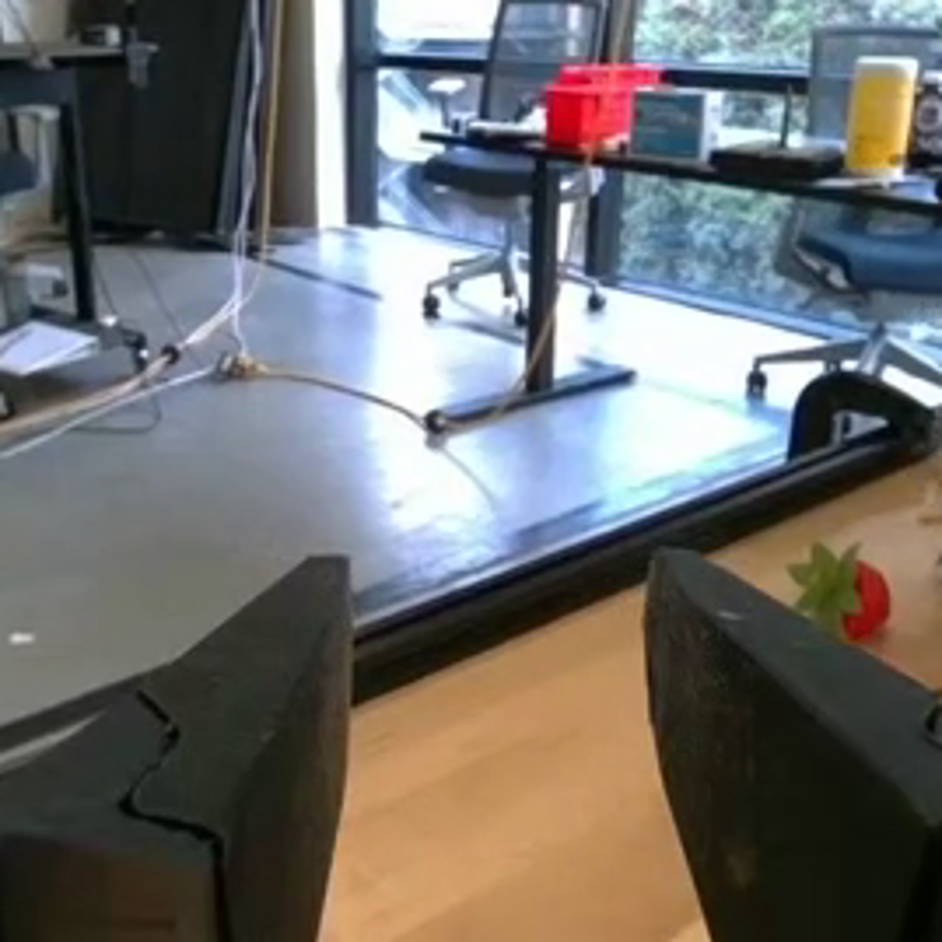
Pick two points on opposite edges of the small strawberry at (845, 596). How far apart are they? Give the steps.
Physical size ≈ 4.2 cm
Edges: (810, 561), (882, 633)
Size in pixels = √((882 − 810)² + (633 − 561)²) = 102 px
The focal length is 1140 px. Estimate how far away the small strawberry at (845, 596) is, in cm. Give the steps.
Distance from the camera = focal length × physical size ÷ size in pixels = 1140 × 4.2 ÷ 102 = 46.9 cm
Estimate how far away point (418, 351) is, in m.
3.55
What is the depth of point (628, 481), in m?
2.69
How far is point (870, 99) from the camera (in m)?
2.14
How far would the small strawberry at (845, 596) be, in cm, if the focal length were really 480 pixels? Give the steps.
Distance from the camera = focal length × physical size ÷ size in pixels = 480 × 4.2 ÷ 102 = 19.8 cm
